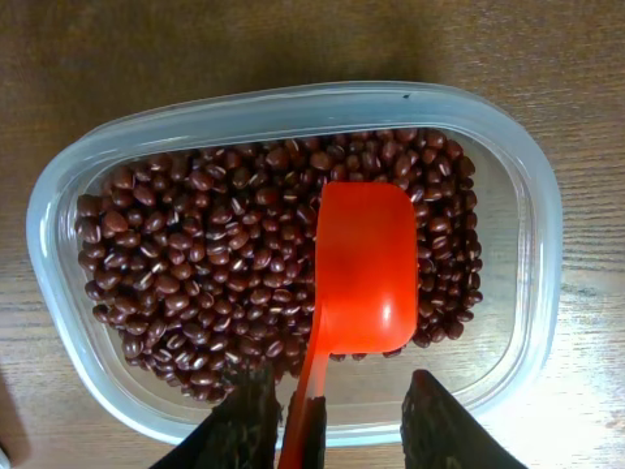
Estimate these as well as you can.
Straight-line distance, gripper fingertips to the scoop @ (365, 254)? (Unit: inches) 1.6 inches
